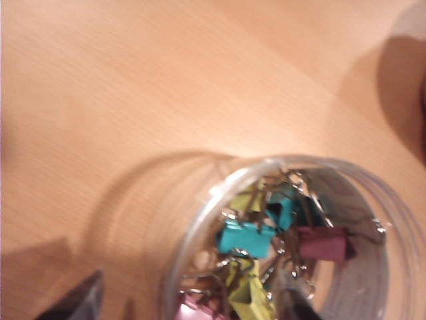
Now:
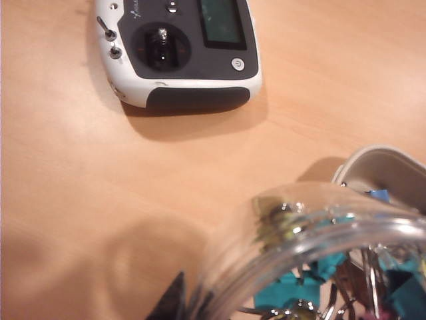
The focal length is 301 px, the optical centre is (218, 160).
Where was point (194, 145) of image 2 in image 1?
out of view
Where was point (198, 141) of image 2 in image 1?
out of view
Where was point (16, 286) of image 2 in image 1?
out of view
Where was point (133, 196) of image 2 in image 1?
out of view
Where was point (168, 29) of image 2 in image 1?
out of view
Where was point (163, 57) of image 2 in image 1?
out of view
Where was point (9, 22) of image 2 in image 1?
out of view
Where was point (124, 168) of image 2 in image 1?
out of view
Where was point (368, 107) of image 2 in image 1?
out of view
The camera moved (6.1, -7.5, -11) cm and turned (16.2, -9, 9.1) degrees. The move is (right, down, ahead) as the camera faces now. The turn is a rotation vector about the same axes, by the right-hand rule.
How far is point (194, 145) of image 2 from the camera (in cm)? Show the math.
Match in image 1: out of view, so can't triangulate
Depth by eye ≈ 30.4 cm
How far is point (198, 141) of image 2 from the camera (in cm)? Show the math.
Match in image 1: out of view, so can't triangulate
Depth by eye ≈ 30.5 cm
